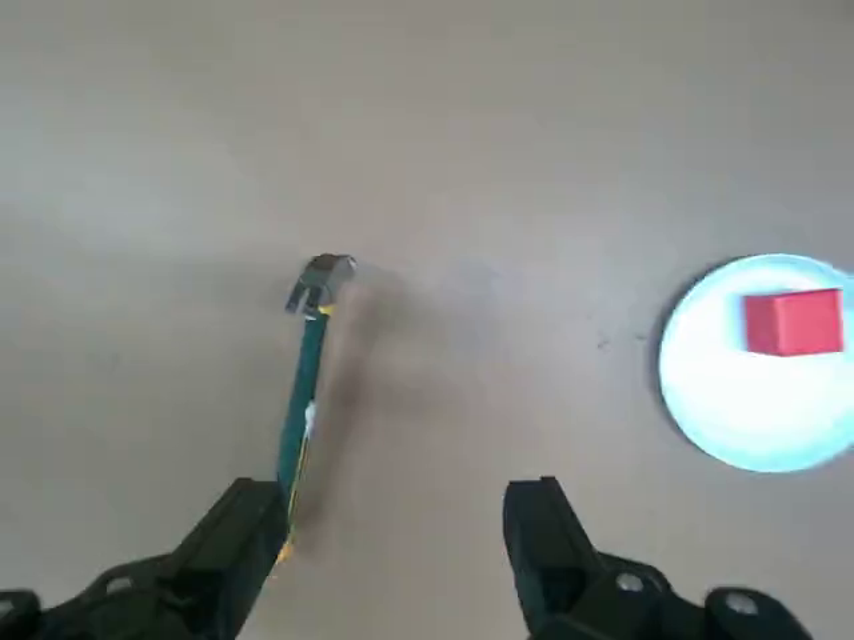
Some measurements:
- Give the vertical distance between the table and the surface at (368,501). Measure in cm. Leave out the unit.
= 0.0
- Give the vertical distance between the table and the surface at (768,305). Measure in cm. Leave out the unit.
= 4.1
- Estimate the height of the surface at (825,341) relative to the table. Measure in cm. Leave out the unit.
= 4.6
